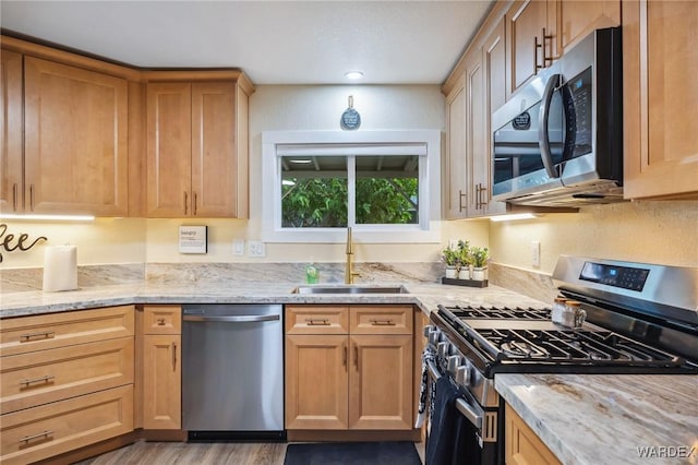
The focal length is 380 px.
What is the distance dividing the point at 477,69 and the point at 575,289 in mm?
1272

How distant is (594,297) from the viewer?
1.47 meters

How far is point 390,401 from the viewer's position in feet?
7.21

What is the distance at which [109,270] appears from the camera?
8.70 ft

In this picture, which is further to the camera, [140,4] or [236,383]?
[236,383]

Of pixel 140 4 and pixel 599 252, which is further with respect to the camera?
pixel 140 4

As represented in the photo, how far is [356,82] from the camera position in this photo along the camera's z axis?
2770mm

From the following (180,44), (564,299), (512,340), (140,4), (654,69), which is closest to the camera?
(654,69)

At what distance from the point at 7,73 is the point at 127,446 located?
2229mm

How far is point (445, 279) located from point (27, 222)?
9.06 feet

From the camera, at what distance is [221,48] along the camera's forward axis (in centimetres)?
225

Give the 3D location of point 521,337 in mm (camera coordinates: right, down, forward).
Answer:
(570, 347, 1244)

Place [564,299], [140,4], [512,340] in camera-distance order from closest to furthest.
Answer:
1. [512,340]
2. [564,299]
3. [140,4]

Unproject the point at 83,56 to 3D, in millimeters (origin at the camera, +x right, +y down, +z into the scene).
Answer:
(-1624, -1077, 2309)

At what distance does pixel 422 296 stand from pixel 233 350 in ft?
3.75

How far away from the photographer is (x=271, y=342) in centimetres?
220

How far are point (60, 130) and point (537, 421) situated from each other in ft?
9.08

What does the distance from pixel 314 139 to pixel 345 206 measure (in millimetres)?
560

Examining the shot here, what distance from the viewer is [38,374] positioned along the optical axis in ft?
6.28

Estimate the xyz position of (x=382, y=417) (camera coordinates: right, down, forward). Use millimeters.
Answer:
(194, 1077, 2199)

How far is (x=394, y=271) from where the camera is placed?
111 inches

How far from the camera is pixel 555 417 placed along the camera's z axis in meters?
0.76
